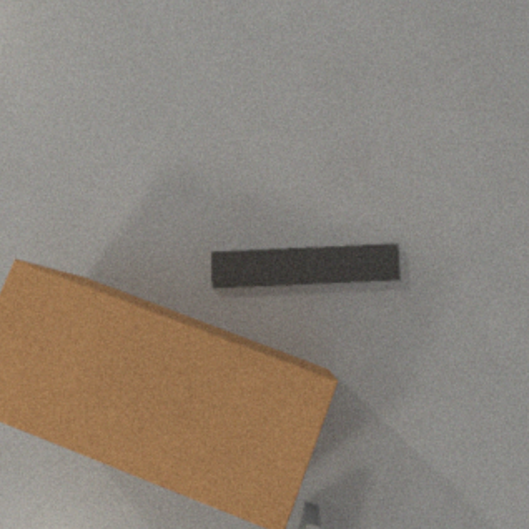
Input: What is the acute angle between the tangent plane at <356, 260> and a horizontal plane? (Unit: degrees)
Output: about 0 deg
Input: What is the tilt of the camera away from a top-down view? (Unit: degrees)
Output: about 10 deg
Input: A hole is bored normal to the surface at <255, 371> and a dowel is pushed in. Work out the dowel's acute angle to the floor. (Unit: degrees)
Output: about 90 deg
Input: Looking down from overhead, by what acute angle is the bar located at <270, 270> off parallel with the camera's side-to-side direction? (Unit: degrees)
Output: about 2 deg
